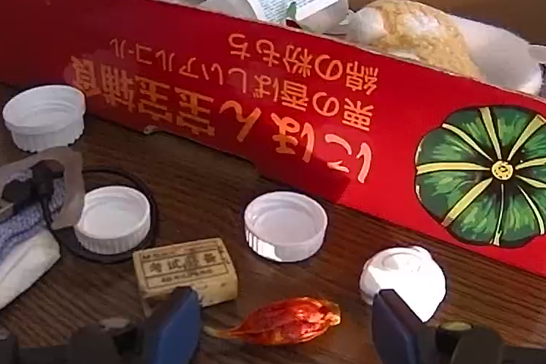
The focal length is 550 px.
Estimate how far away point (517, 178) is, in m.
0.176
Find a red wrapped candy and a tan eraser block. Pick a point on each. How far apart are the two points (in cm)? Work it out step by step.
Red wrapped candy: pixel (287, 320), depth ~ 15.9 cm
Tan eraser block: pixel (185, 267), depth ~ 17.2 cm
Offset across the image ~ 3.6 cm
Depth offset = 17.2 - 15.9 = 1.3 cm
Straight-line distance = sqrt(offset across the image**2 + depth offset**2) = sqrt(3.6**2 + 1.3**2) = 3.8 cm
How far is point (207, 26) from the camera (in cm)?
20.0
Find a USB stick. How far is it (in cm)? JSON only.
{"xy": [16, 194], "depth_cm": 18.0}
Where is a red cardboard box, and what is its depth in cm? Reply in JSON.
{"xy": [214, 99], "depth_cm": 21.9}
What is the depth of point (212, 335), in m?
0.163
